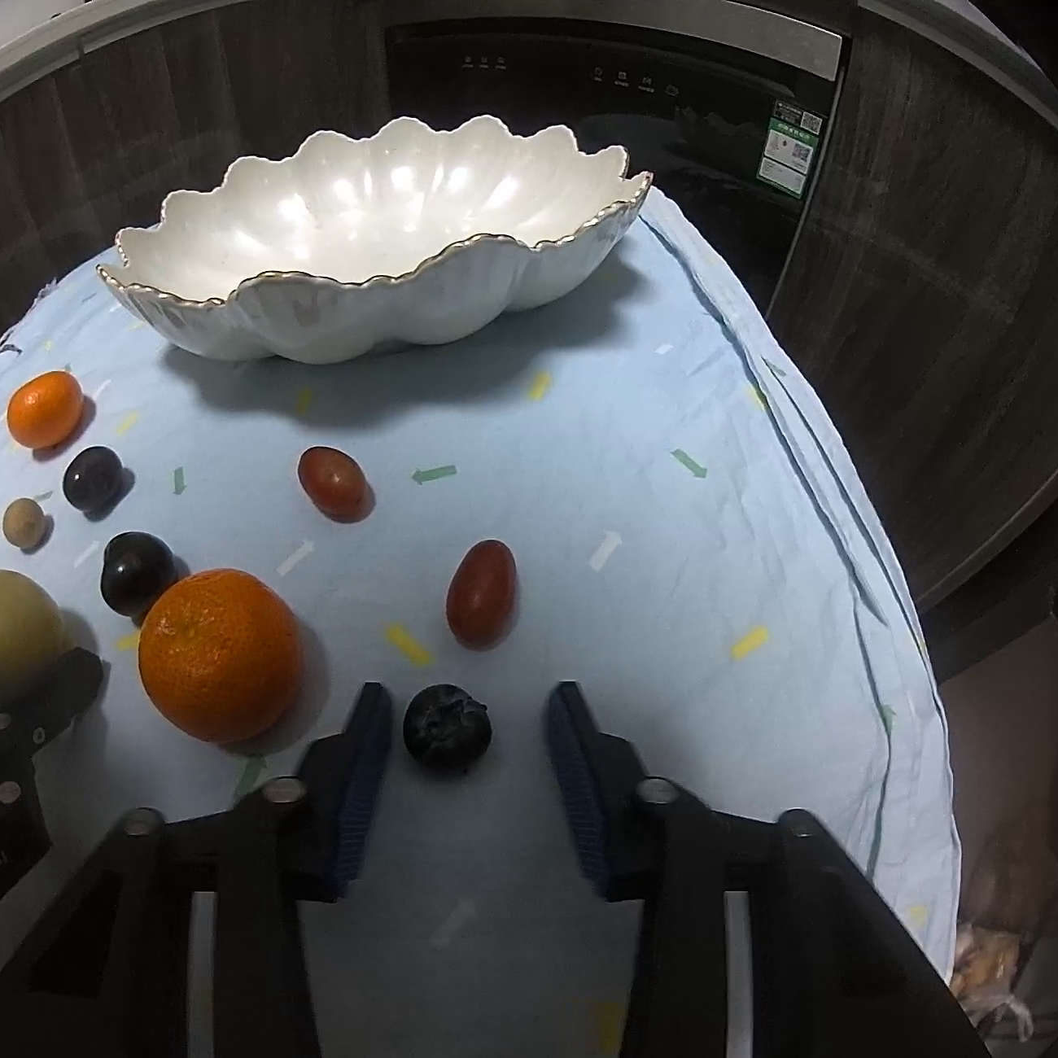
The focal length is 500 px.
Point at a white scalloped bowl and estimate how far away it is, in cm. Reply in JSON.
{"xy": [413, 233], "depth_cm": 26.6}
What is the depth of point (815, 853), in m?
0.054
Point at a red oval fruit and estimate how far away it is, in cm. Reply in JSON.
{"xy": [482, 592], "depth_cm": 13.1}
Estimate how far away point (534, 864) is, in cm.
10.5
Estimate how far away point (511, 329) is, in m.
0.209
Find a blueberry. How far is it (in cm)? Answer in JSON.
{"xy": [445, 725], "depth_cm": 11.3}
